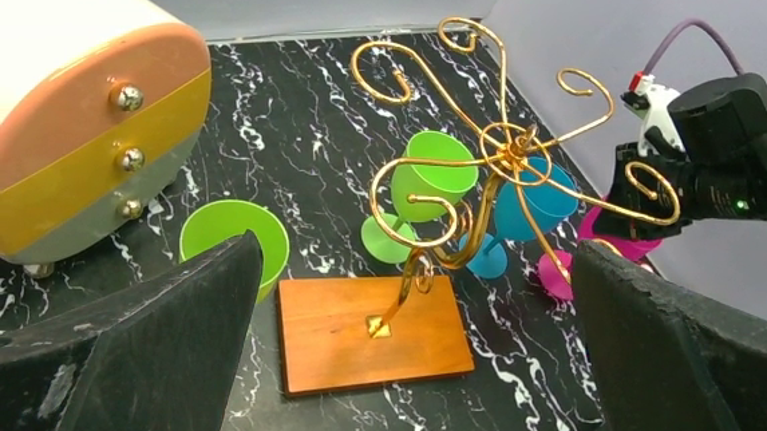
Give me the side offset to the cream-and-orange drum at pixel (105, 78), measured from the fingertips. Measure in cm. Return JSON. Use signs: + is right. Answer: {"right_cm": -22.8}
